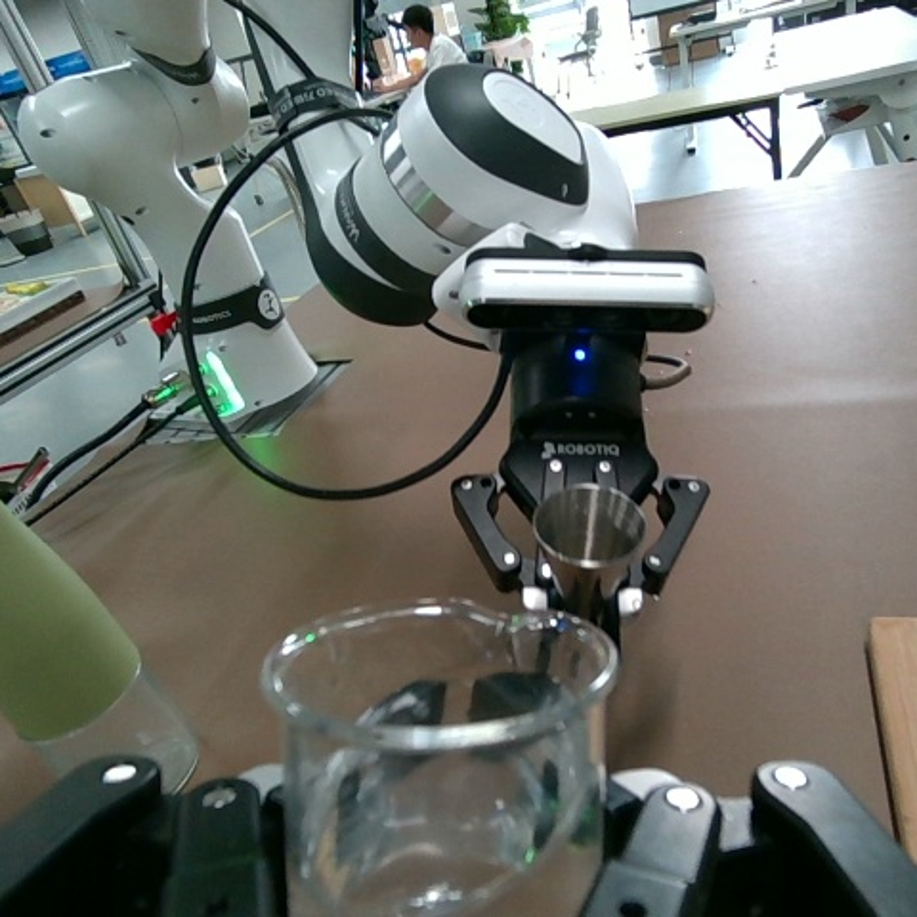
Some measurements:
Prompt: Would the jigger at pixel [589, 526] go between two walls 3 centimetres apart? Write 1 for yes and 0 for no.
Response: 0

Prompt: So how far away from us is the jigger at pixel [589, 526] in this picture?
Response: Seen from the camera, the jigger at pixel [589, 526] lies at a depth of 308 millimetres.

